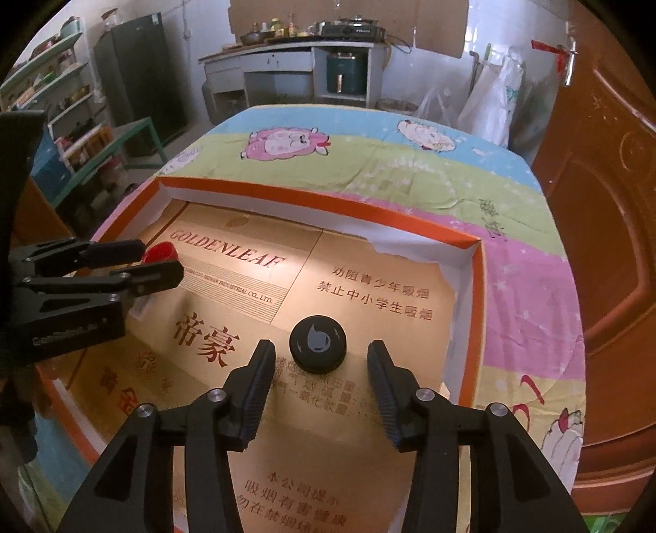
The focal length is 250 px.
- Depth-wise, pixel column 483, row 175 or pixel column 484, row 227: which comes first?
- Pixel column 484, row 227.
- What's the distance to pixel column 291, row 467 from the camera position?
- 4.0 inches.
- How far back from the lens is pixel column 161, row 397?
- 4.8 inches.
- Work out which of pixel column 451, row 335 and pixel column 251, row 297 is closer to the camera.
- Pixel column 451, row 335.
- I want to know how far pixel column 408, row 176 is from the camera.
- 9.3 inches.
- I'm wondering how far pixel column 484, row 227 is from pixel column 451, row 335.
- 4.9 inches.
